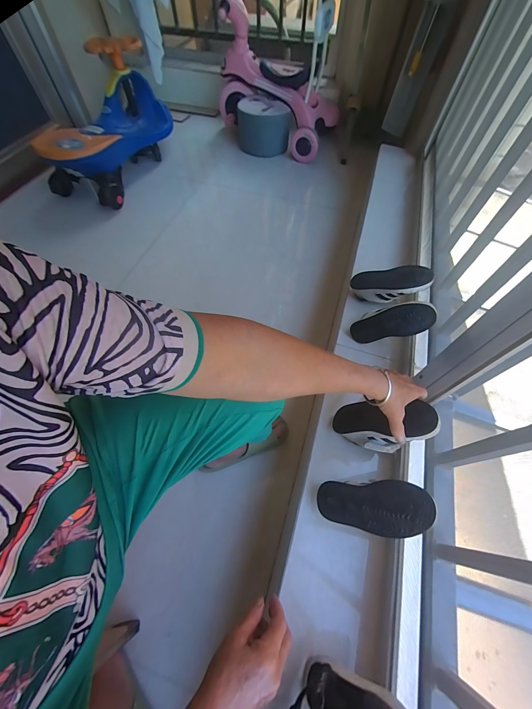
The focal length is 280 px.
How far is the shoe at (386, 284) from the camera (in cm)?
71.3
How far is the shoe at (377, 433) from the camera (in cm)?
50.9
